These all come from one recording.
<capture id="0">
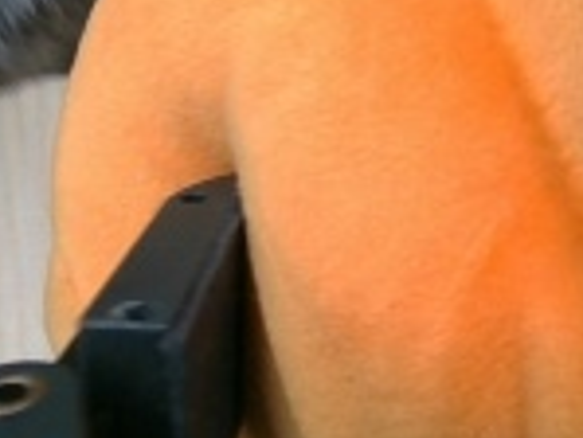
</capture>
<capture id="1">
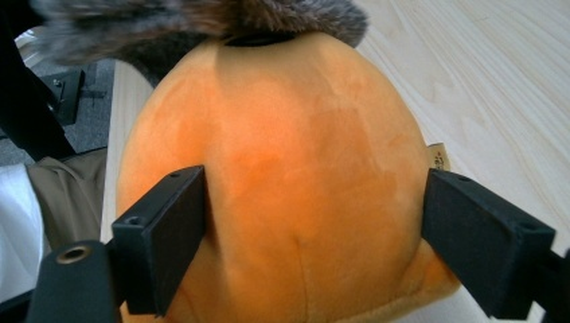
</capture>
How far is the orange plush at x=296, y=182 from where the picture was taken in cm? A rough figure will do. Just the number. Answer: 8
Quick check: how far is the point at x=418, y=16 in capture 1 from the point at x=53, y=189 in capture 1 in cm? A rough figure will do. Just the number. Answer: 38
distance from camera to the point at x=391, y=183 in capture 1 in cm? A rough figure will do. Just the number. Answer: 9
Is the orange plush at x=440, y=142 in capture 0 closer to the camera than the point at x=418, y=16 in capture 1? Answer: yes
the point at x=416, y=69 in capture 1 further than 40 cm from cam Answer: no
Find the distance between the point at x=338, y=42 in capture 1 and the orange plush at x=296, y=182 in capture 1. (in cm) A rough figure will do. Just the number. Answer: 5
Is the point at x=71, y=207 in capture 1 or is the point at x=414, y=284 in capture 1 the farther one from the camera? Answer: point at x=71, y=207 in capture 1
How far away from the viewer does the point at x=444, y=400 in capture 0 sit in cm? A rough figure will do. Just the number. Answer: 7
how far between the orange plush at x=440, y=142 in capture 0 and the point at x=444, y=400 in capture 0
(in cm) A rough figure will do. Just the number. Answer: 2
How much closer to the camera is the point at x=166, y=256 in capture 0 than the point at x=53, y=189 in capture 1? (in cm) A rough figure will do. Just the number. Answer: 20
